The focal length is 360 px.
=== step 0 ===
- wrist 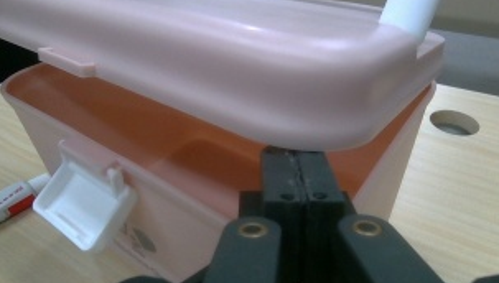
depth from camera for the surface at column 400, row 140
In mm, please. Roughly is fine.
About 163 mm.
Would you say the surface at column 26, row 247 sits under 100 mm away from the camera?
No.
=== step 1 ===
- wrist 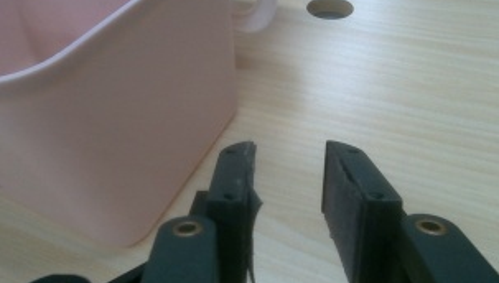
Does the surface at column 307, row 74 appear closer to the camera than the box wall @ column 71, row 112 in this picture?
No.
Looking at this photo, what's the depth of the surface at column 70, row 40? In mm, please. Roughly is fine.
About 332 mm.
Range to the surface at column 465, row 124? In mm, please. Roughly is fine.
About 262 mm.
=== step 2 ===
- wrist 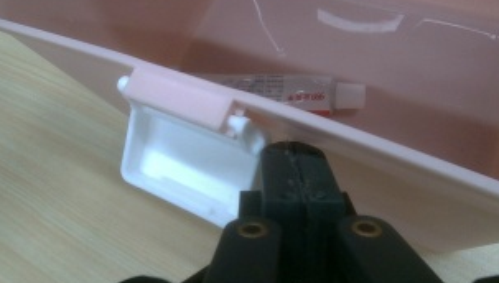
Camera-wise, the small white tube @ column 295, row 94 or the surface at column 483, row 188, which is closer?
The surface at column 483, row 188.
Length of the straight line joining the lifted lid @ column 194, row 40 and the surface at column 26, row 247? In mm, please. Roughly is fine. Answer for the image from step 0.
About 251 mm.
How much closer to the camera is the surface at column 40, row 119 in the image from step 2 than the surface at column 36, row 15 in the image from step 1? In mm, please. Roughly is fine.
46 mm.
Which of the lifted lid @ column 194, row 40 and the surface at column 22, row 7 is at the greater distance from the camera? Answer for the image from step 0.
The surface at column 22, row 7.
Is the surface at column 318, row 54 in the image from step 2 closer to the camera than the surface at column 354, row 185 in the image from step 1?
No.
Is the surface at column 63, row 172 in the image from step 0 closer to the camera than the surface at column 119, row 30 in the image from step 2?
Yes.
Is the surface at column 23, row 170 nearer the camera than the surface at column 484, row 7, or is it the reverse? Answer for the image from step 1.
The surface at column 23, row 170.
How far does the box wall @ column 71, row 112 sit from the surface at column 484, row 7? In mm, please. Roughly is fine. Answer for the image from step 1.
About 417 mm.
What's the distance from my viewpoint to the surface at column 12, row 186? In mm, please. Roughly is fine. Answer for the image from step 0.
About 299 mm.
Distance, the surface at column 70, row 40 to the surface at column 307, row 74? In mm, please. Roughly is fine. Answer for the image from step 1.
About 219 mm.
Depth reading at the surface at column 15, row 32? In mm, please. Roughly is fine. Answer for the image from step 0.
About 182 mm.
